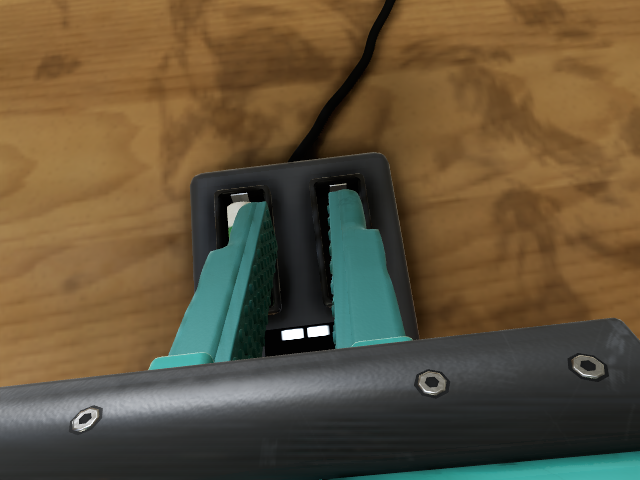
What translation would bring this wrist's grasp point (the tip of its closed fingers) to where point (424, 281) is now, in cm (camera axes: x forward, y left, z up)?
(8.1, -6.5, -3.0)

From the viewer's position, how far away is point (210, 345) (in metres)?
0.089

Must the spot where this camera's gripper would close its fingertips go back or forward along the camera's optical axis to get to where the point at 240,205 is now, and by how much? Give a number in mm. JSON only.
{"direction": "forward", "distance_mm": 47}

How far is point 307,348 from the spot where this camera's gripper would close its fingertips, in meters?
0.075

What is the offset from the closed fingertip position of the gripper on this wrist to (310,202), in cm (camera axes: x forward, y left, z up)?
(6.6, -0.2, 1.2)

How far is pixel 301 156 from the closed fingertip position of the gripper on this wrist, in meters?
0.098

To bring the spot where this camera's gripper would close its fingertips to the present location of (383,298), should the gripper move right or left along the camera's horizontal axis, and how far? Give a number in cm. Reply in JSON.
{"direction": "right", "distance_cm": 2.1}

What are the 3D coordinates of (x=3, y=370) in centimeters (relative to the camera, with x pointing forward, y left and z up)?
(22.8, 17.1, -7.1)

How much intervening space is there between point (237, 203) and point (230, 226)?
0.011 meters

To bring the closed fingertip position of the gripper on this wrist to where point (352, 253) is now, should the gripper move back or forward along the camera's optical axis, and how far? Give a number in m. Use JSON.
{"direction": "back", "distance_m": 0.043}

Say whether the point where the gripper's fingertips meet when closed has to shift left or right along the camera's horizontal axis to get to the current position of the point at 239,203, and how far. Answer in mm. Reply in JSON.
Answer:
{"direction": "left", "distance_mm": 32}

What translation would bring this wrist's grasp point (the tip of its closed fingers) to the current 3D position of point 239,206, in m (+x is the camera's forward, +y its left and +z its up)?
(0.047, 0.032, 0.009)

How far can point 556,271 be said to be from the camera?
9.18 inches

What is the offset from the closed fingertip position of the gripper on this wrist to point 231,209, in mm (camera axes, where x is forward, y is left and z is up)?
(47, 36, 7)

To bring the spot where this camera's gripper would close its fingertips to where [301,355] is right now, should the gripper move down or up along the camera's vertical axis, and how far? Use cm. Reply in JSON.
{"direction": "down", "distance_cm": 2.5}

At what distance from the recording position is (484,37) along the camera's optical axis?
27.4 centimetres

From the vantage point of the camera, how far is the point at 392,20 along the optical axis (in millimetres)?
279

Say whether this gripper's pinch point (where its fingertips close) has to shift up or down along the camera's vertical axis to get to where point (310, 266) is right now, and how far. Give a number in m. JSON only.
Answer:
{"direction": "down", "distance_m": 0.020}
